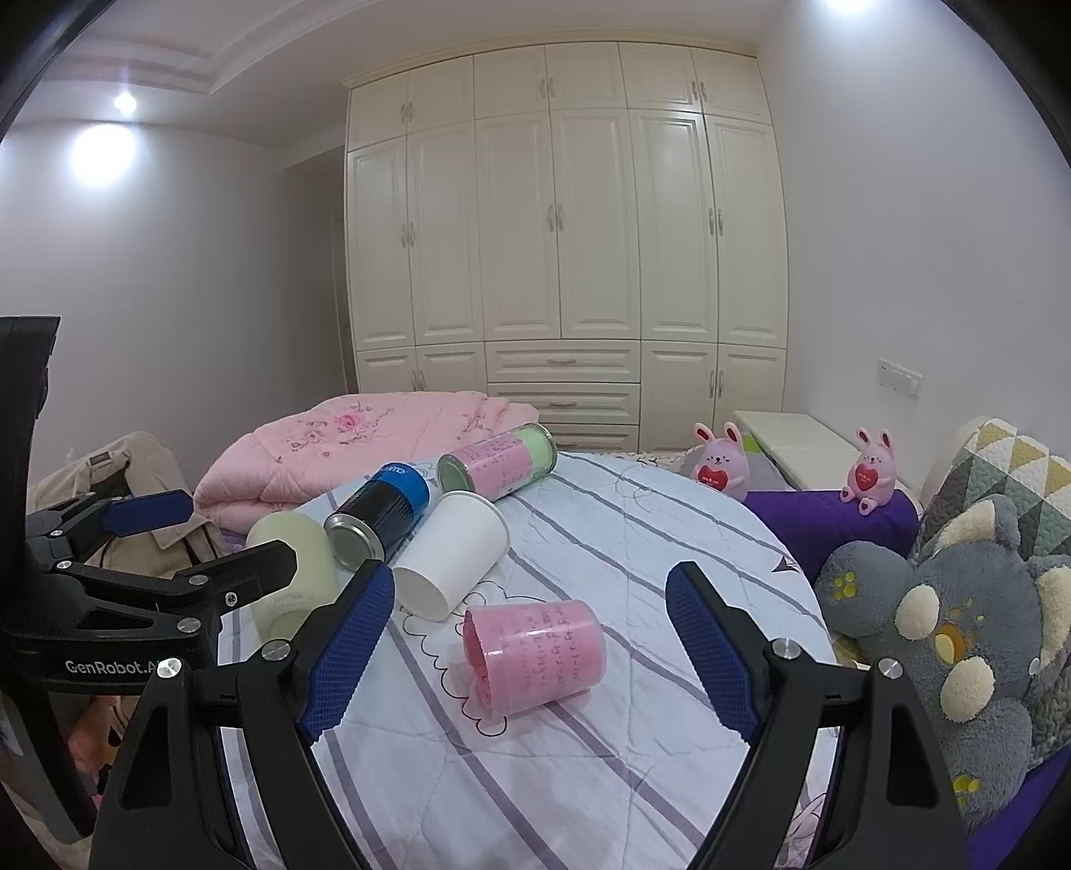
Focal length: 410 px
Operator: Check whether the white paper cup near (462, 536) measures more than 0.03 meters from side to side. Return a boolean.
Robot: true
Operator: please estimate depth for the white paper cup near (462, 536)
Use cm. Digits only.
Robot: 30.0
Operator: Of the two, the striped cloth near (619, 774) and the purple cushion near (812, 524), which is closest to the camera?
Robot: striped cloth
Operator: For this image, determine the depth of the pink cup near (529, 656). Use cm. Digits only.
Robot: 19.4
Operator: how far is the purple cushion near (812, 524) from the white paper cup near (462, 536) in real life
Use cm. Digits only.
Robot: 65.6
